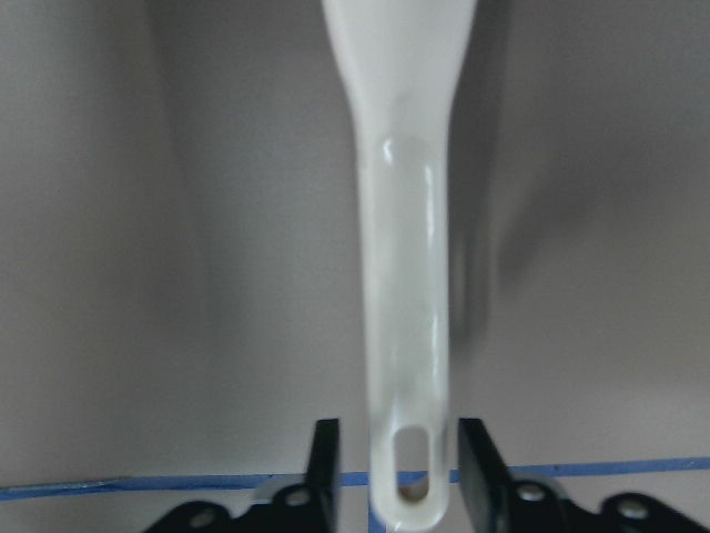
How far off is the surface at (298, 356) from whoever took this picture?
Approx. 22.9 cm.
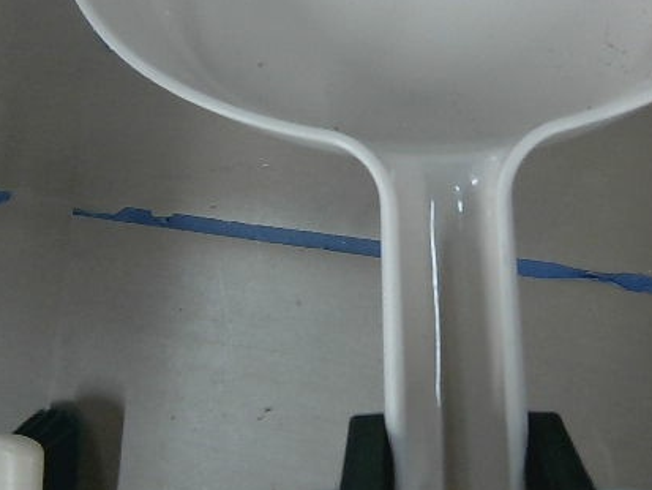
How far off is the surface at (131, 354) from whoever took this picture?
Approx. 48.9 cm.
